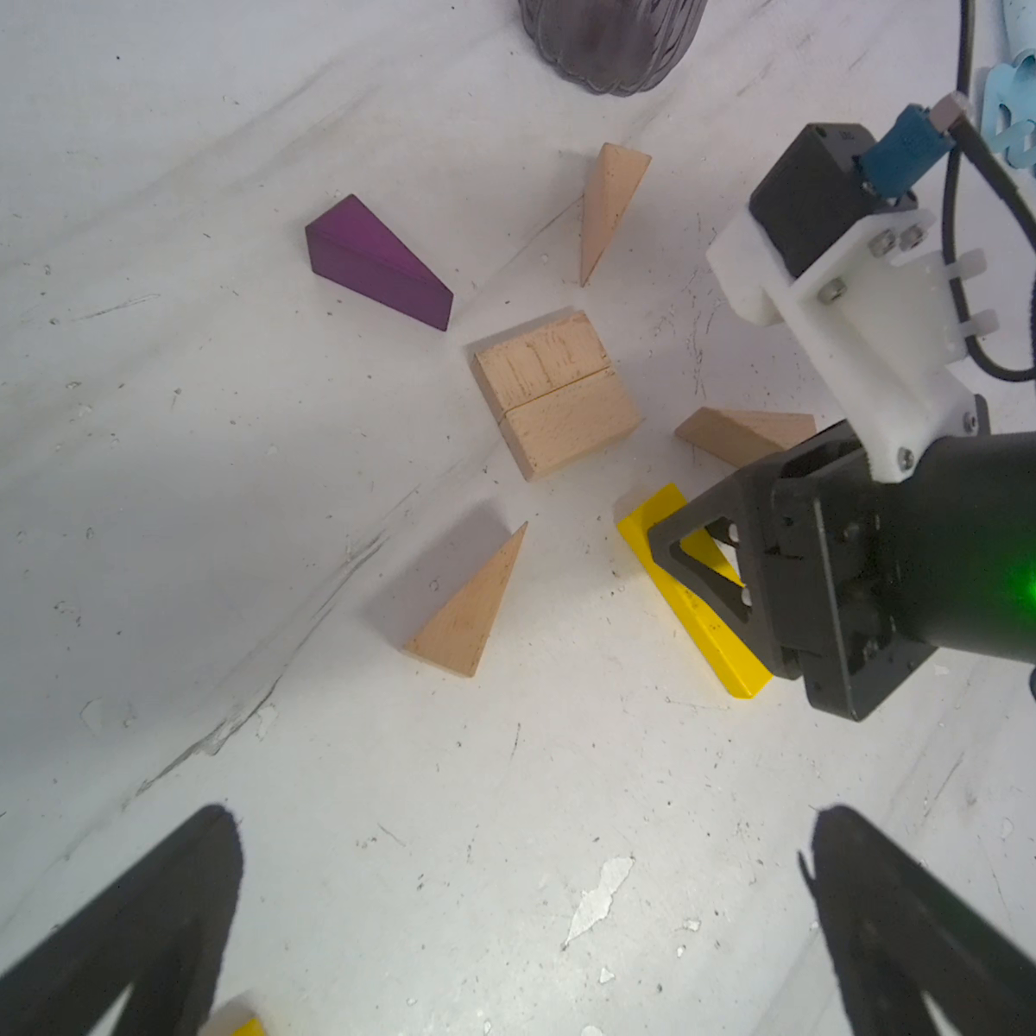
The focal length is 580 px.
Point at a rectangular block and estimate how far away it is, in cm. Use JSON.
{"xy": [577, 419], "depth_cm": 25.7}
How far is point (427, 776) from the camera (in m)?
0.218
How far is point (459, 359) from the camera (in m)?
0.264
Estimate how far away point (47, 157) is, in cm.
23.8
